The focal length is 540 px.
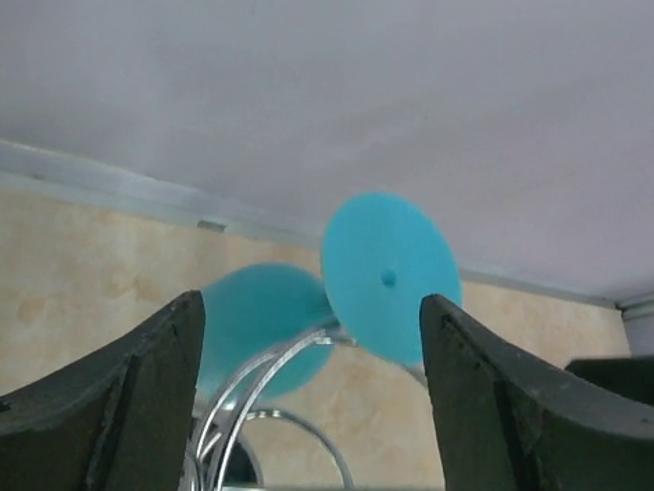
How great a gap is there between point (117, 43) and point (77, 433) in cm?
30.7

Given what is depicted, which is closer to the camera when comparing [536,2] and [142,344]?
[142,344]

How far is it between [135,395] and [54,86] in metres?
0.329

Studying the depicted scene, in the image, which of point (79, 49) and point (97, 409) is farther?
point (79, 49)

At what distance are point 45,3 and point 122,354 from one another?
27.2 centimetres

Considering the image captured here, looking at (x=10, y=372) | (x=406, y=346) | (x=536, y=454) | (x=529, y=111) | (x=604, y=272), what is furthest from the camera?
(x=604, y=272)

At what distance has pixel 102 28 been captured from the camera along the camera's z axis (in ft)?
1.019

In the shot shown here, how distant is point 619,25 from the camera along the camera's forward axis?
1.090 feet

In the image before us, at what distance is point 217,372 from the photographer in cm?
30.3

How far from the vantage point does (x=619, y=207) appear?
0.575 meters

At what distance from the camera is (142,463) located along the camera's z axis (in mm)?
97

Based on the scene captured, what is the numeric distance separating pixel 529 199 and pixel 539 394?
0.501 m

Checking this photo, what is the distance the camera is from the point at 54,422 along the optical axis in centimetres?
6.5

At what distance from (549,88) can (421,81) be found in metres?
0.094

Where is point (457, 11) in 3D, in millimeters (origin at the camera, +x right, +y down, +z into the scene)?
(76, -137, 316)

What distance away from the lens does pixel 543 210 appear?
57.2cm

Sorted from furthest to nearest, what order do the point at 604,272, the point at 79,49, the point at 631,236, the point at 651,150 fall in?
the point at 604,272
the point at 631,236
the point at 651,150
the point at 79,49

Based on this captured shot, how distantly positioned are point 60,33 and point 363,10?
0.179m

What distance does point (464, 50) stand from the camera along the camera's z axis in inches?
13.67

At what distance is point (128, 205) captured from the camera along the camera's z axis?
45.1 cm

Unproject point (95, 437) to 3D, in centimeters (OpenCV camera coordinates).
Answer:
(-3.3, 2.7, 7.6)

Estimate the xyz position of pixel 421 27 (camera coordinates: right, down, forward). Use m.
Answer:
(0.057, -0.132, 0.325)
